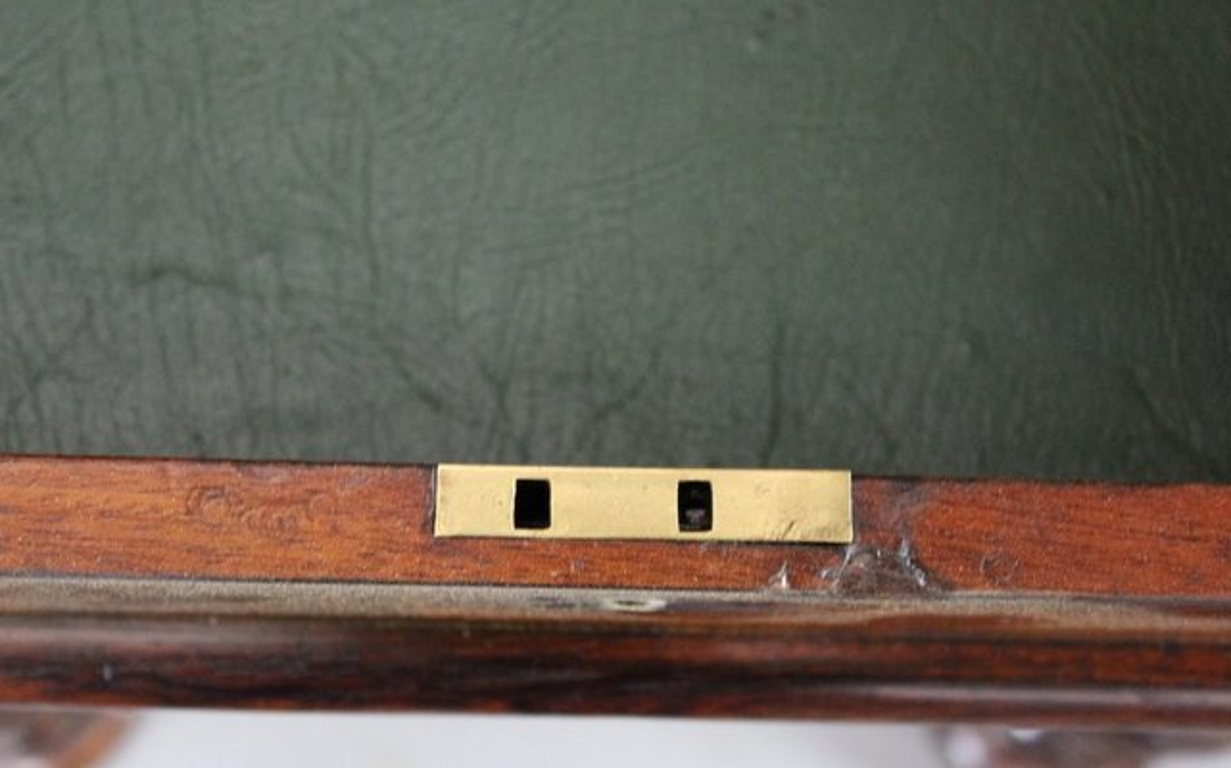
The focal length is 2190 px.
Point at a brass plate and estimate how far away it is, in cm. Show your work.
Position in the image: (646, 504)
Edges: (438, 500), (849, 507)
Span in the image = sqrt((849 - 438)^2 + (507 - 500)^2) = 411 px
True span ≈ 6.2 cm
Depth = focal length * true span / span in the image = 2190 * 6.2 / 411 = 33.0 cm
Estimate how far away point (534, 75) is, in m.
0.345
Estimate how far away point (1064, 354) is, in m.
0.339
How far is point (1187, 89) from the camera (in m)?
0.349
